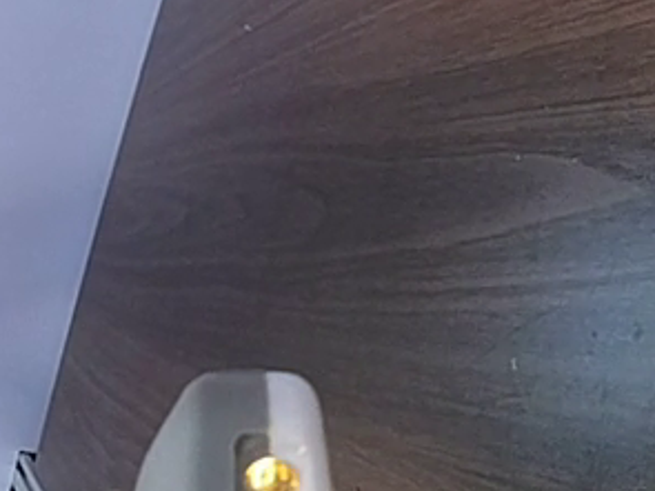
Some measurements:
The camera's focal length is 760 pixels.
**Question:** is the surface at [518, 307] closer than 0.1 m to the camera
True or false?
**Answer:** false

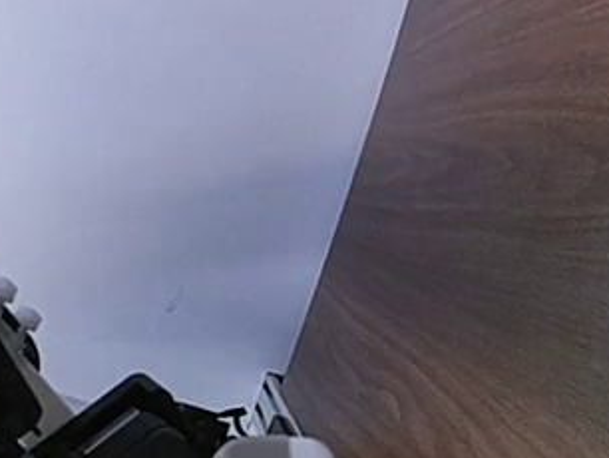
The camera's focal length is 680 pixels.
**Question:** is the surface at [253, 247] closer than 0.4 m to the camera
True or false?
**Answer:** false

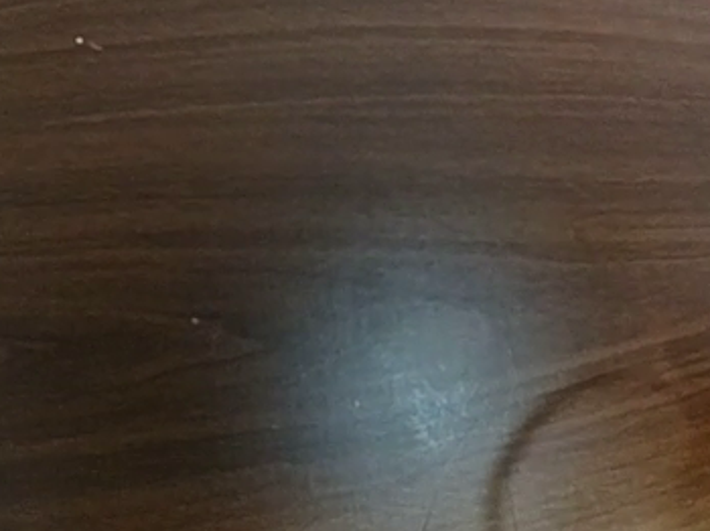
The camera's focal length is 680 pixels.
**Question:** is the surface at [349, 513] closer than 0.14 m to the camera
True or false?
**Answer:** false

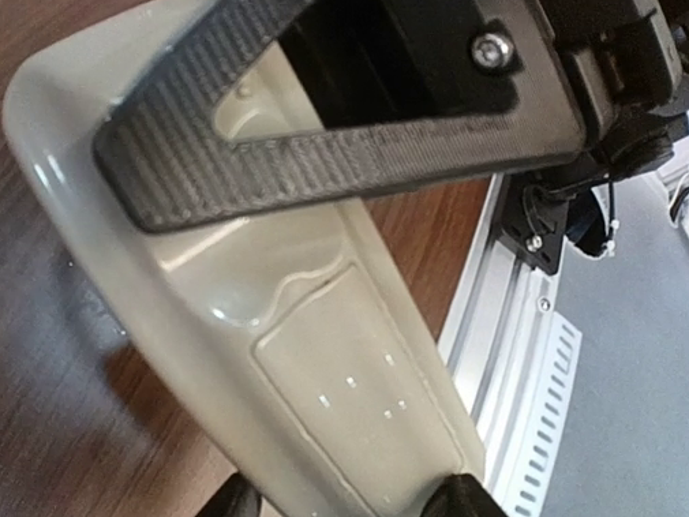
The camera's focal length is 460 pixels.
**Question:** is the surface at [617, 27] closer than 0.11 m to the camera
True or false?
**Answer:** true

